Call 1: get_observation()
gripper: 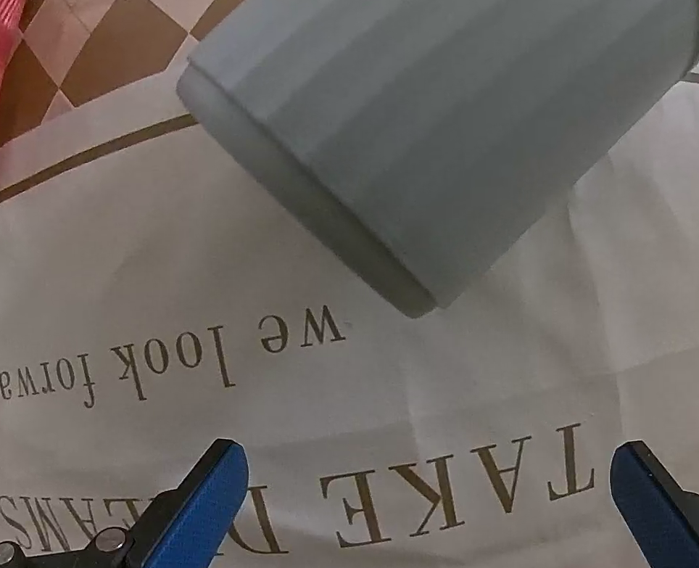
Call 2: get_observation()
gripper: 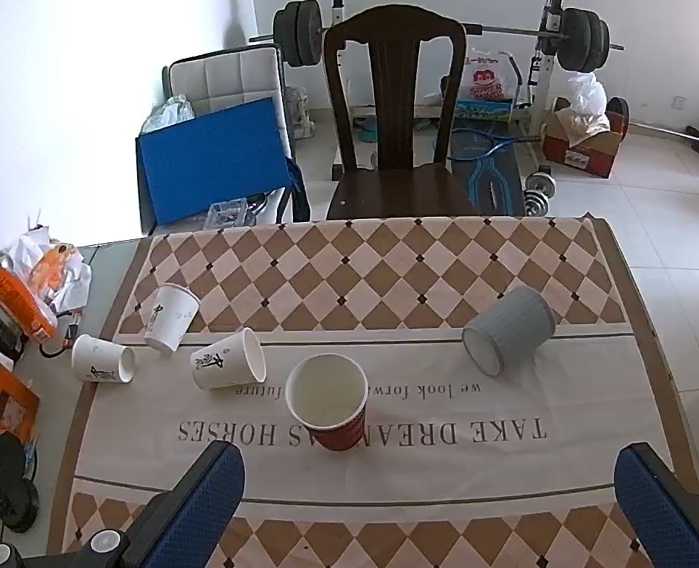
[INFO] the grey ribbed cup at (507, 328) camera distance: 52 cm
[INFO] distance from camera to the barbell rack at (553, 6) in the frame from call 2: 163 cm
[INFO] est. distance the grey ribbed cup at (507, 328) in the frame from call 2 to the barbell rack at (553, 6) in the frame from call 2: 189 cm
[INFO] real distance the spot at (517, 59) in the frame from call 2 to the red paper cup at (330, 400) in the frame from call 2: 228 cm
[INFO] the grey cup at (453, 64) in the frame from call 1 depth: 6 cm
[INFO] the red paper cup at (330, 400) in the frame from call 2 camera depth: 49 cm
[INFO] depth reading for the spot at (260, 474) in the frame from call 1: 14 cm
